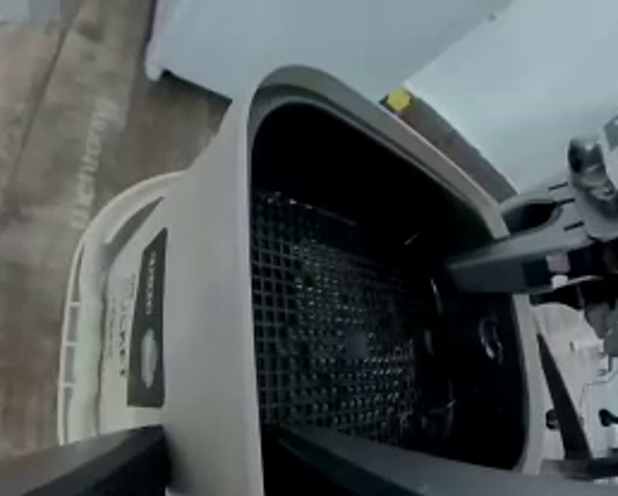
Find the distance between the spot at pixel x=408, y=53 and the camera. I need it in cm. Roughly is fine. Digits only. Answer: 42
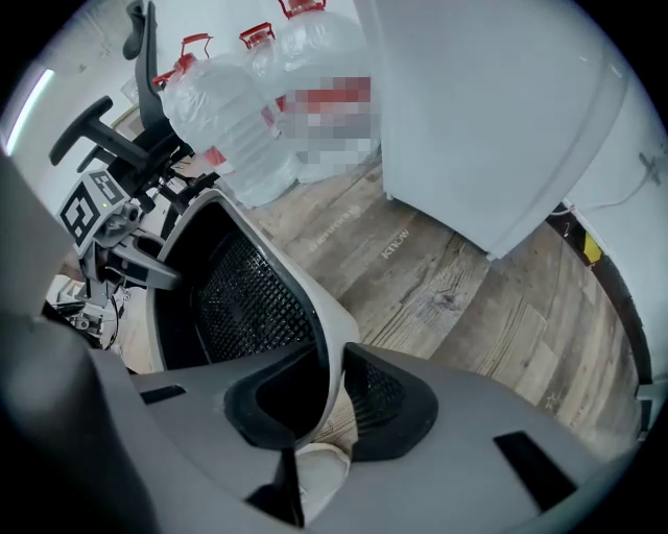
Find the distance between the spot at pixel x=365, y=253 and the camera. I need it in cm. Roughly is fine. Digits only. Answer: 33
